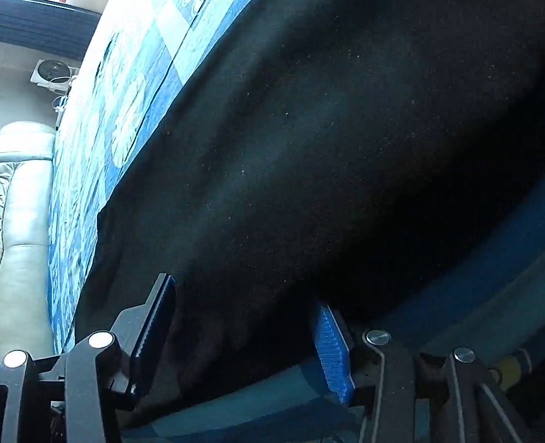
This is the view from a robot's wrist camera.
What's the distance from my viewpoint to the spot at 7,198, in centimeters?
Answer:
115.4 cm.
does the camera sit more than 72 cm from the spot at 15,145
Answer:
Yes.
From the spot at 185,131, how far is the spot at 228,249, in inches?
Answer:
3.7 in.
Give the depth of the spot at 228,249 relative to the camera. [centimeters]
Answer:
14.3 cm.
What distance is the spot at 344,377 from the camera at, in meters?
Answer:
0.075 m.
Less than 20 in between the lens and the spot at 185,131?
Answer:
Yes.
